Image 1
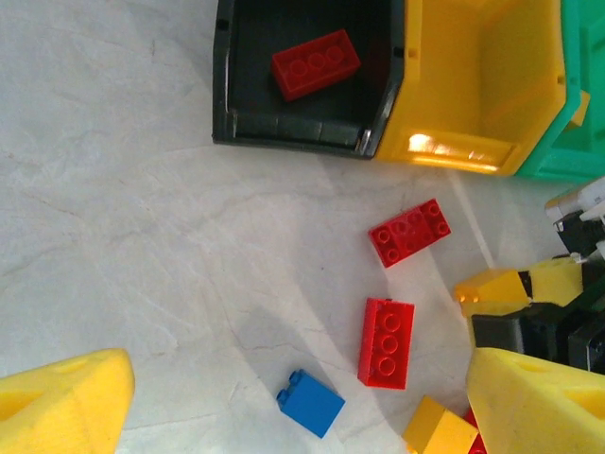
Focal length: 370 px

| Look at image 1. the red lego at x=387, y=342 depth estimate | 28.0 centimeters |
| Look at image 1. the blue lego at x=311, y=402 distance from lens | 26.9 centimeters |
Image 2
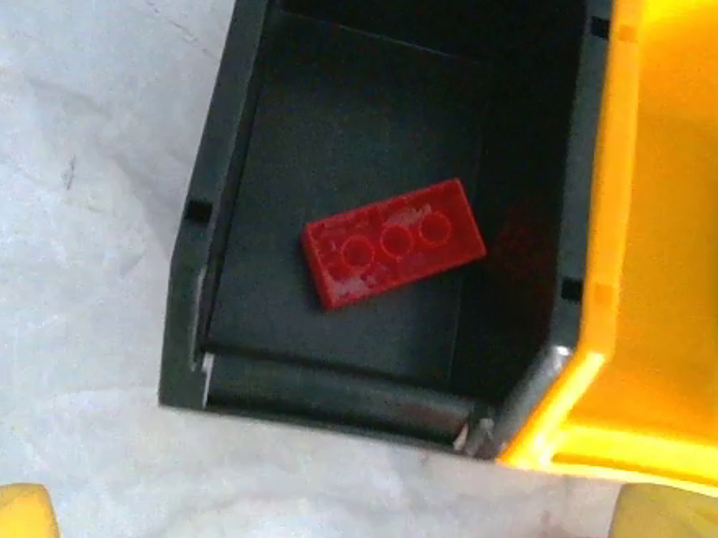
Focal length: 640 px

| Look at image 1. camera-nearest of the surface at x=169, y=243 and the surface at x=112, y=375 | the surface at x=112, y=375 |
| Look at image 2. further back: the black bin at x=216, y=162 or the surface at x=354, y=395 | the surface at x=354, y=395 |
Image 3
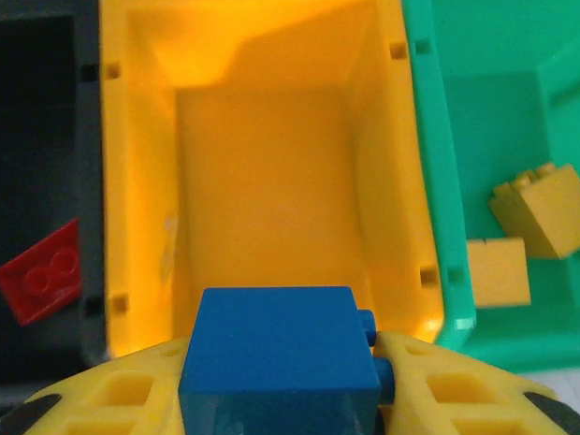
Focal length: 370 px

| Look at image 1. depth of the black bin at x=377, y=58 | 26.1 centimeters |
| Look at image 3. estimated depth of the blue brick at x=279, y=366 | 7.2 centimeters |
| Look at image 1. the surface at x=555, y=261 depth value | 28.7 centimeters |
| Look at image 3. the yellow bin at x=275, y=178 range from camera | 21.4 centimeters |
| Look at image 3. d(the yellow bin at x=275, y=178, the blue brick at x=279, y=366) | 15.2 centimeters |
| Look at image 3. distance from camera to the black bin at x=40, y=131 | 21.5 centimeters |
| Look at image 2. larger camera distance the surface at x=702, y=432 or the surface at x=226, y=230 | the surface at x=702, y=432 |
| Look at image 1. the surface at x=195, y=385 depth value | 27.0 centimeters |
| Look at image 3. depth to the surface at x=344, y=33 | 16.9 centimeters |
